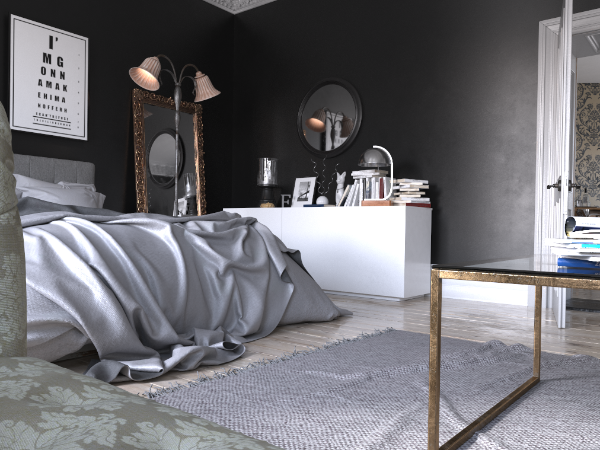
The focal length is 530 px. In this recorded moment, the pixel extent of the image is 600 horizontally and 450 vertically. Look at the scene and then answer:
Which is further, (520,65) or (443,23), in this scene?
(443,23)

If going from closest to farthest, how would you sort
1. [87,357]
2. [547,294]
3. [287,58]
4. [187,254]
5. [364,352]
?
1. [87,357]
2. [364,352]
3. [187,254]
4. [547,294]
5. [287,58]

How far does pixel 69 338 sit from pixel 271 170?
14.0ft

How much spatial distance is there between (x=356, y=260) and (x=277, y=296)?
1.81 meters

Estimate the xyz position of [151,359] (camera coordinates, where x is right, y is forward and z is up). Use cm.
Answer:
(-68, 239, -61)

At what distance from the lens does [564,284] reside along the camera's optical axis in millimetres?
1247

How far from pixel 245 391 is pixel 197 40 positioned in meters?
5.52

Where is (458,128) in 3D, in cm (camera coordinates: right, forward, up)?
(155, 515, 94)

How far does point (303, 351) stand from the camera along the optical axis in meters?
2.73

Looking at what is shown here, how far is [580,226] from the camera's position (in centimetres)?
145

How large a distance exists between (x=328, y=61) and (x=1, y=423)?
6.01 m

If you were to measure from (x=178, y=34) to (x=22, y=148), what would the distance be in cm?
242

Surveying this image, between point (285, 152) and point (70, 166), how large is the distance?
8.19ft

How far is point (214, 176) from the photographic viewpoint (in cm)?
686

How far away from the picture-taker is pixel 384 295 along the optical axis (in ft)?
16.0

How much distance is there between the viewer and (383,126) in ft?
18.6

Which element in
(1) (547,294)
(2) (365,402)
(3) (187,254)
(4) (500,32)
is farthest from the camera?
(4) (500,32)

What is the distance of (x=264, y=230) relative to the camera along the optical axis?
3665mm

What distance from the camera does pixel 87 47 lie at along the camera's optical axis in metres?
5.43

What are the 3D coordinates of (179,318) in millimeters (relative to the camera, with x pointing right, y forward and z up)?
(-646, 2803, -501)

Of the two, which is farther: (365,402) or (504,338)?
(504,338)

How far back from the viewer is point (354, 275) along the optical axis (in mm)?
5101

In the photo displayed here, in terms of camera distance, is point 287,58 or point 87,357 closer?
point 87,357
